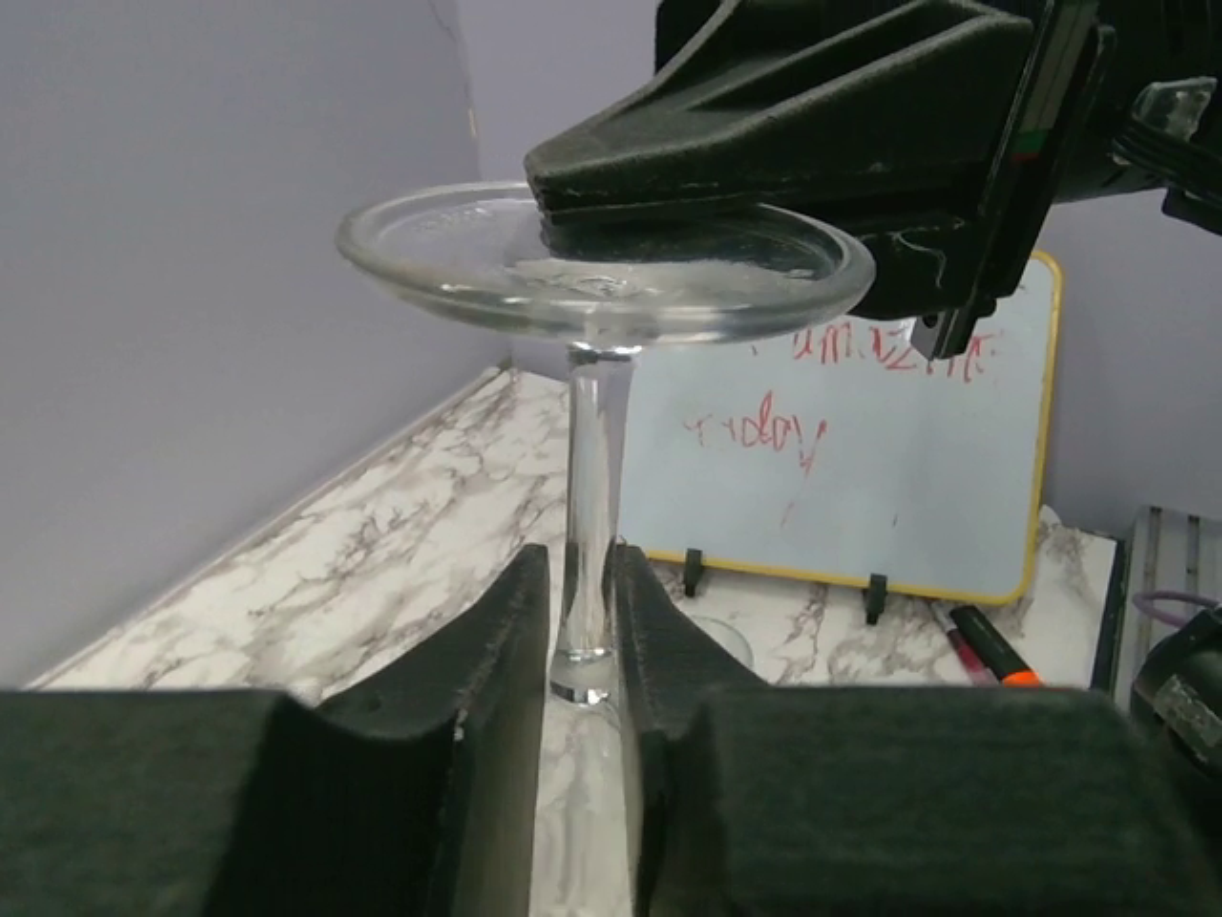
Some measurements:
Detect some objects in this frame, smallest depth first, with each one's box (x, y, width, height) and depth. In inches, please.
red marker: [932, 606, 65, 80]; 22.2 in
small whiteboard: [621, 254, 441, 350]; 24.3 in

